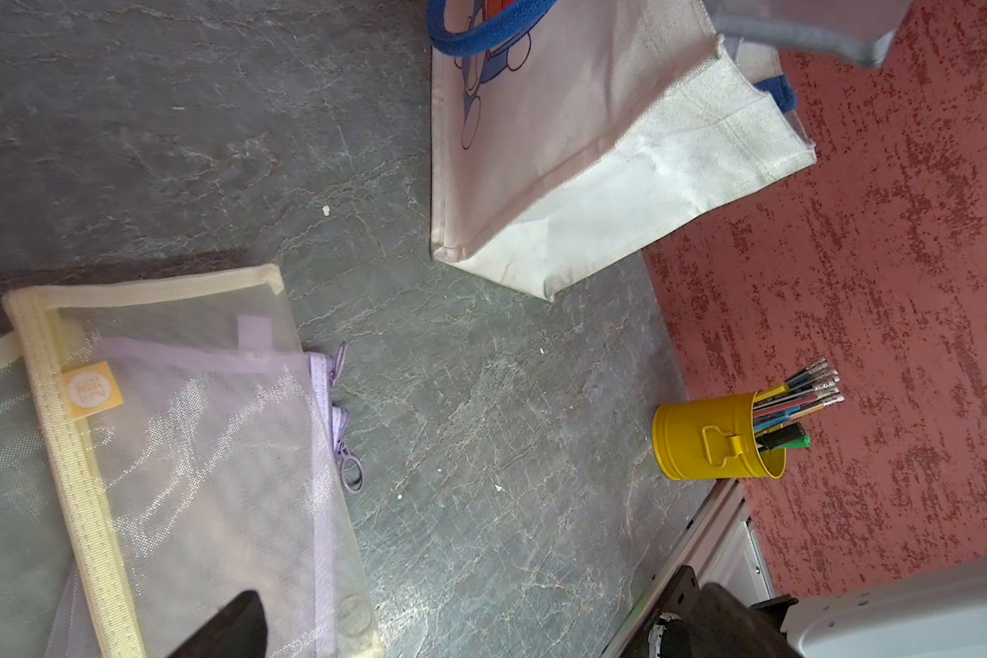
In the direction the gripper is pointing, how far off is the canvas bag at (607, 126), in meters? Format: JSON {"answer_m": 0.227}
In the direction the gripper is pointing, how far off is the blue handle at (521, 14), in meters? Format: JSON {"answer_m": 0.253}
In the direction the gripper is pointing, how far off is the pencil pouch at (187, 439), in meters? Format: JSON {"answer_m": 0.133}
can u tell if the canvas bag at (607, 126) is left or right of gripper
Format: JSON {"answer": "right"}
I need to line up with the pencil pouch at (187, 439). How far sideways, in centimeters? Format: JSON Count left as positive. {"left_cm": 16.2}
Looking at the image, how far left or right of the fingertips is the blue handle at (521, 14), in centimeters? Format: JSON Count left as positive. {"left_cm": -2.4}
